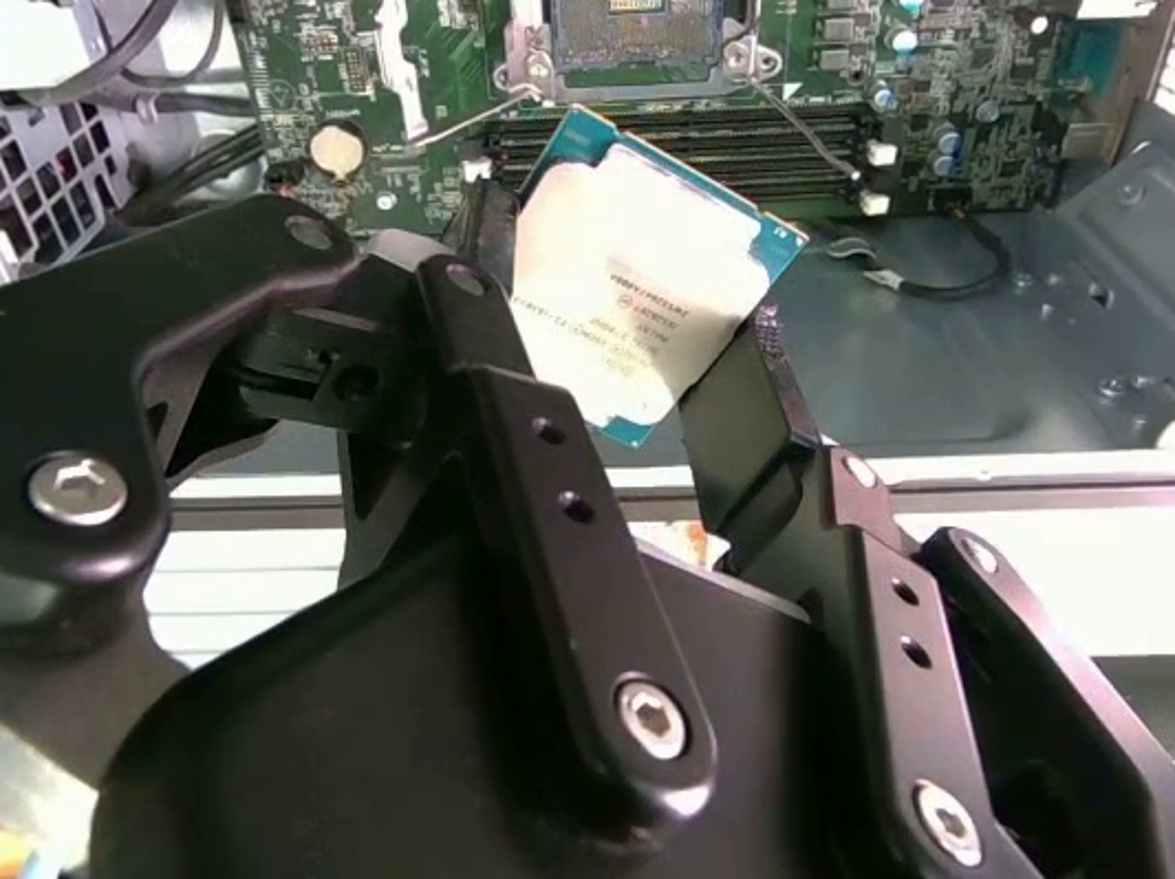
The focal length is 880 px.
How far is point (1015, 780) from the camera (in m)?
0.09
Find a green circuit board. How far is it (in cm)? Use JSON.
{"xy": [869, 62], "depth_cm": 30.6}
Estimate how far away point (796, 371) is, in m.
0.27
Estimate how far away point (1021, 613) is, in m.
0.10
